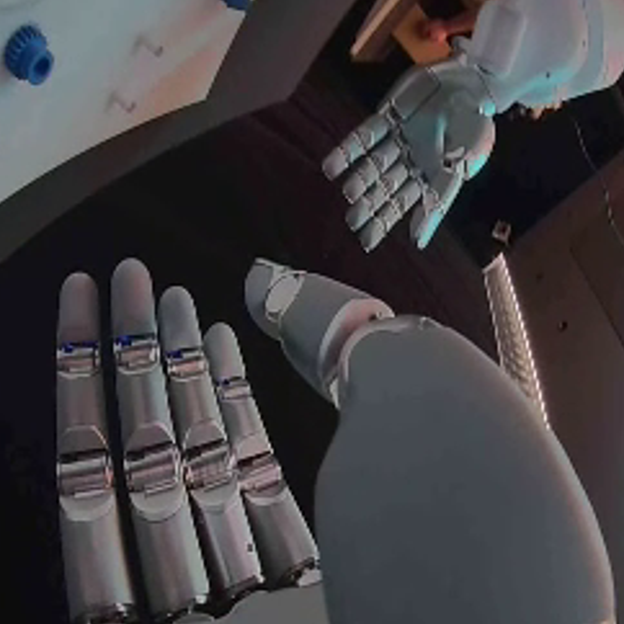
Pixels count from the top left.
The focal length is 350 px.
Looking through the camera, the spot at pixel x=207, y=86 is about 14.6 inches away.
Comparing the spot at pixel x=230, y=14 with the spot at pixel x=114, y=127, the object at greater depth is the spot at pixel x=230, y=14.
From the viewpoint of this photo, the spot at pixel x=78, y=65 is 6.9 inches away.
In this image, the depth of the spot at pixel x=589, y=302 is roughly 62.4 inches.
The spot at pixel x=86, y=45 is at a depth of 6.7 inches.
The image puts the spot at pixel x=148, y=101 at a depth of 11.2 inches.
